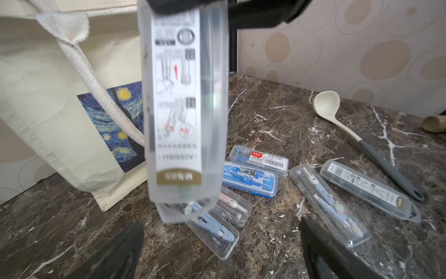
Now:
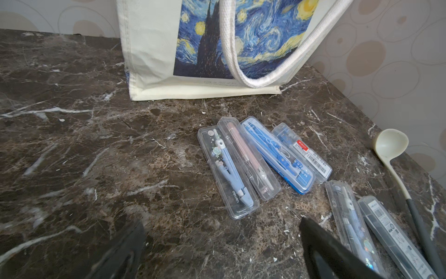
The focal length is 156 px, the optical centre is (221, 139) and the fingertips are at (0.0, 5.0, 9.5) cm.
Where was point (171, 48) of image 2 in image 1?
[110, 159]
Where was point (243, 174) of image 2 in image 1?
[217, 215]
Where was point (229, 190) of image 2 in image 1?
[211, 237]
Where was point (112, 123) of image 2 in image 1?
[94, 244]
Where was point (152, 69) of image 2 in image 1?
[106, 181]
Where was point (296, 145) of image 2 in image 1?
[252, 158]
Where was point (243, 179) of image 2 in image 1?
[218, 219]
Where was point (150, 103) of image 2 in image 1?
[120, 202]
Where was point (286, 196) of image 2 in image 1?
[261, 208]
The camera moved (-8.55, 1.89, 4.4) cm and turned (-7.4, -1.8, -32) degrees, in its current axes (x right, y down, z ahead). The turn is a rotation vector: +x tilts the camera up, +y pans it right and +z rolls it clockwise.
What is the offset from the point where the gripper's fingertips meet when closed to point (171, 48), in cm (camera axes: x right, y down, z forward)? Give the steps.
In image 1: (110, 159)
Lens distortion: small
Corrected for the turn = (110, 159) rotated by (7.4, 1.8, 32) degrees = (127, 79)
Disparity in x = 127 - 171 = -44 px
Pixels from centre = 127 - 221 = -94 px
Depth = (focal length * move right - pixels from centre * move ahead) / disparity = (156 * (-8.55) - (-94) * 4.4) / (-44) = (-1333.8 - (-413.6)) / (-44) = -920.2 / (-44) = 20.9 cm
Right of the camera ≈ -6.6 cm
Down from the camera ≈ -11.5 cm
From the fingertips = (right, down, depth) - fingertips = (-6.6, -11.5, 20.9) - (0.0, 5.0, 9.5) = (-6.6, -16.5, 11.4) cm
Between the fingers? no
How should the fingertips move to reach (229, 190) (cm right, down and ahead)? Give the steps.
In image 1: (211, 237)
Lens distortion: small
Corrected for the turn = (211, 237) rotated by (7.4, 1.8, 32) degrees = (174, 194)
Disparity in x = 174 - 229 = -55 px
Pixels from centre = 174 - 221 = -47 px
Depth = (focal length * move right - pixels from centre * move ahead) / disparity = (156 * (-8.55) - (-47) * 4.4) / (-55) = (-1333.8 - (-206.8)) / (-55) = -1127 / (-55) = 20.5 cm
Right of the camera ≈ 1.1 cm
Down from the camera ≈ 6.3 cm
From the fingertips = (right, down, depth) - fingertips = (1.1, 6.3, 20.5) - (0.0, 5.0, 9.5) = (1.1, 1.3, 11.0) cm
Between the fingers? no
